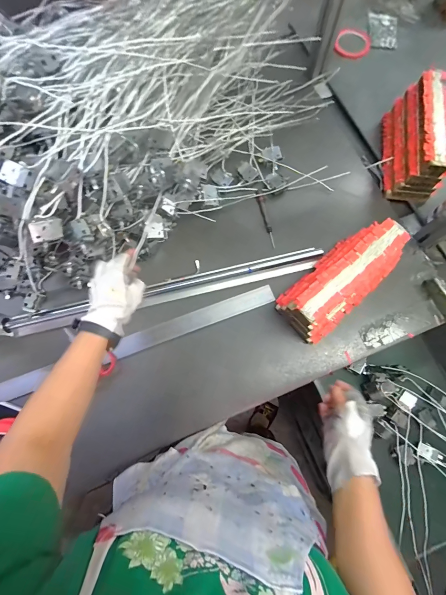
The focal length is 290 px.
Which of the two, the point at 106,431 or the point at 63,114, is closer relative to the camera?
the point at 63,114

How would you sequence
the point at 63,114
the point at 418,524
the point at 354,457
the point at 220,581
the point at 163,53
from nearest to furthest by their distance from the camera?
the point at 220,581, the point at 354,457, the point at 63,114, the point at 163,53, the point at 418,524

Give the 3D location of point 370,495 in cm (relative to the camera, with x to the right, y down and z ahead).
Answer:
(19.3, 25.9, 37.7)

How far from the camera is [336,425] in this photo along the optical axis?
0.434 metres

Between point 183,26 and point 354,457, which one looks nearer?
point 354,457

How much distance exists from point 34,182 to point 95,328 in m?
0.237

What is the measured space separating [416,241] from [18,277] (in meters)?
0.804

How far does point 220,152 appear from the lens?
0.667 meters

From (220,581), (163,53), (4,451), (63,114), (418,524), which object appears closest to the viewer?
(220,581)

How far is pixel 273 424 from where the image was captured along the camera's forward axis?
1.249m

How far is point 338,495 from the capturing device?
1.308ft

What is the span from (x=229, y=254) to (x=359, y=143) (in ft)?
1.468

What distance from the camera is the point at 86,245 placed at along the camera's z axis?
48.8 centimetres

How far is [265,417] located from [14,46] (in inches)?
49.49

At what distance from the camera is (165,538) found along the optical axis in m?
0.240

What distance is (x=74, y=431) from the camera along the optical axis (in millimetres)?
377

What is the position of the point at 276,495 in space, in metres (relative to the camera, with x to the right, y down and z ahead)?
(0.064, 0.236, 0.344)

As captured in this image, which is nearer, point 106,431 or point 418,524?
point 106,431

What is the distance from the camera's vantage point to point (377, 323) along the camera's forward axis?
1.932 feet

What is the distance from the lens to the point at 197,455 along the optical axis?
419mm

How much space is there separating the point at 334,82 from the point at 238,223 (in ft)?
1.653

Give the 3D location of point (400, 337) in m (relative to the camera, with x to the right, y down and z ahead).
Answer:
(0.359, 0.082, 0.583)

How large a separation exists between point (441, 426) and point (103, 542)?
81.6 cm
